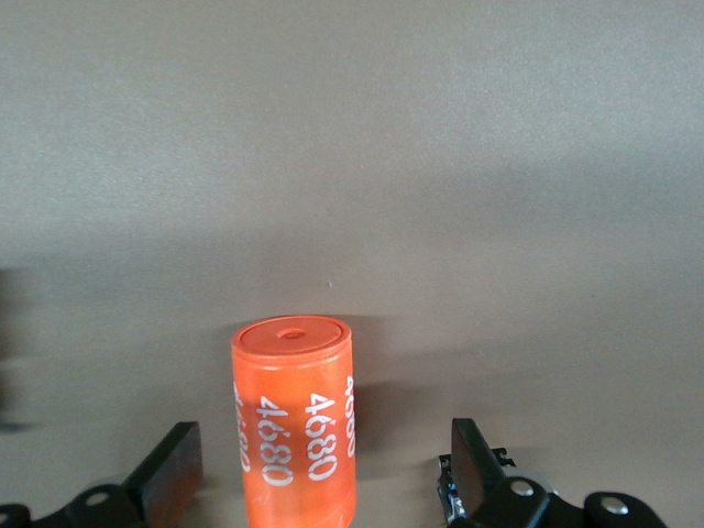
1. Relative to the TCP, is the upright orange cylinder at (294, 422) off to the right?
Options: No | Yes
No
